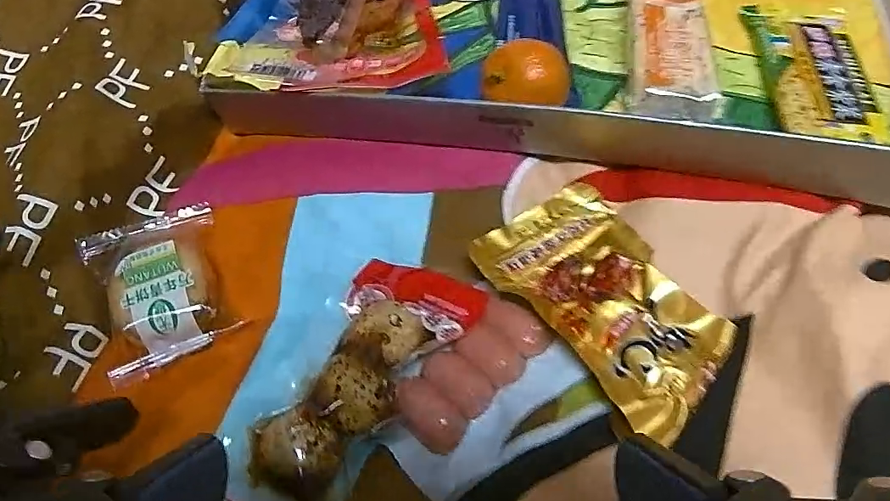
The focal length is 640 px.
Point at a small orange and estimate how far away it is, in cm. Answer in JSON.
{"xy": [526, 71], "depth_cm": 23.4}
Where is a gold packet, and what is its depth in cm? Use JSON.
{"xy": [609, 311], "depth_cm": 21.8}
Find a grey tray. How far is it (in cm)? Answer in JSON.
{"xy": [584, 140], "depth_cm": 23.9}
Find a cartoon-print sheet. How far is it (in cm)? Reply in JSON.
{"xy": [880, 340], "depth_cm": 17.1}
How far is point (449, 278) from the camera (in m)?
0.246
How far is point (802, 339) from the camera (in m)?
0.191
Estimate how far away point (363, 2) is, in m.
0.321
